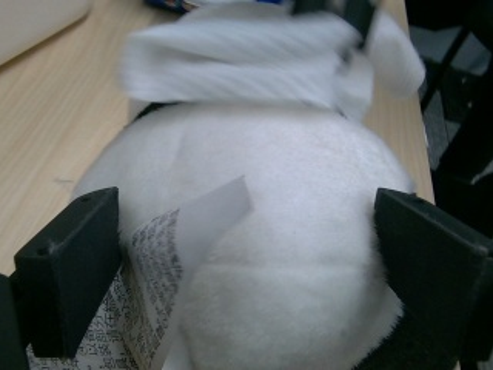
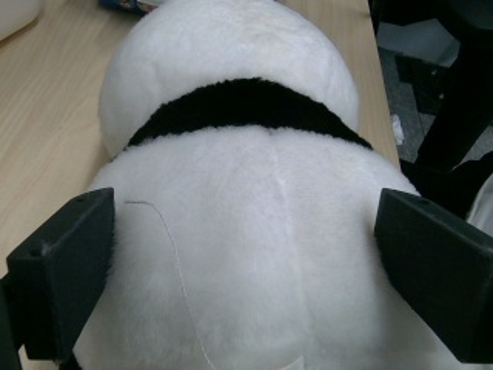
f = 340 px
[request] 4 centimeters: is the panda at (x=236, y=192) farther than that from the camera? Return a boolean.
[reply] True
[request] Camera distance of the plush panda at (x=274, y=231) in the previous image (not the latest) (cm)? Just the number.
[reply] 8.3
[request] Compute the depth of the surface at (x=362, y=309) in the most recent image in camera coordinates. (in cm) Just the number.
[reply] 8.1
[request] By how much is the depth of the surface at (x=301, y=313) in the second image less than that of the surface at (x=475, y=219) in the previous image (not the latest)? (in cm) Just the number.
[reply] 30.5
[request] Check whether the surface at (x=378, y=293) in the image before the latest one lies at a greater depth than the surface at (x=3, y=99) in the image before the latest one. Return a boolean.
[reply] False
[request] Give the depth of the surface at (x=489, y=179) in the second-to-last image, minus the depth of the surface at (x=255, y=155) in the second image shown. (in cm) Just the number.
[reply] 33.4
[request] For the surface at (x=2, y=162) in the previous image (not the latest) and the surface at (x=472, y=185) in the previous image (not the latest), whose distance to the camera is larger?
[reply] surface at (x=472, y=185) in the previous image (not the latest)
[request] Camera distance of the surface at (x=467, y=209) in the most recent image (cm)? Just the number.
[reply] 35.8
